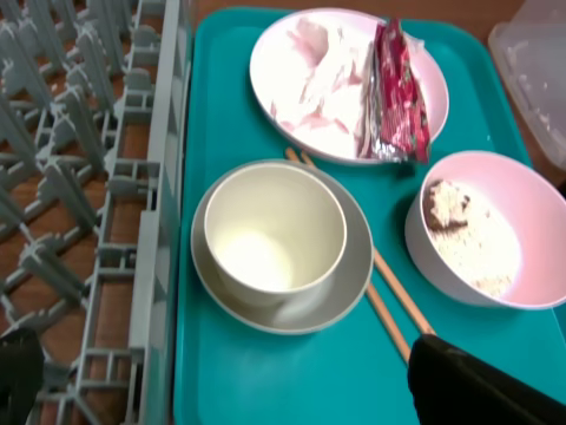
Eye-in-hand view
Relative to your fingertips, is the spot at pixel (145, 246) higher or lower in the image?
Higher
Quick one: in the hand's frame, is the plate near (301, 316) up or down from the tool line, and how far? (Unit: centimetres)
8.5 centimetres down
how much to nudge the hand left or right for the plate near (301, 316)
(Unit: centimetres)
4.5 centimetres to the right
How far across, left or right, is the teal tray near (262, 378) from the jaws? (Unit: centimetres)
2.4 centimetres to the right
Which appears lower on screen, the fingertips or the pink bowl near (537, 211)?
The fingertips
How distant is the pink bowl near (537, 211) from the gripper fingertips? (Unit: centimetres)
About 30.9 centimetres
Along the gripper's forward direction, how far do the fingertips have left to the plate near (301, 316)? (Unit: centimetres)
About 11.0 centimetres
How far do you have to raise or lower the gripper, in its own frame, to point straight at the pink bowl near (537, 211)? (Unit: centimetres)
5.4 centimetres down
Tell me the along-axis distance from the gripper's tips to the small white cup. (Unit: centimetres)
About 12.0 centimetres
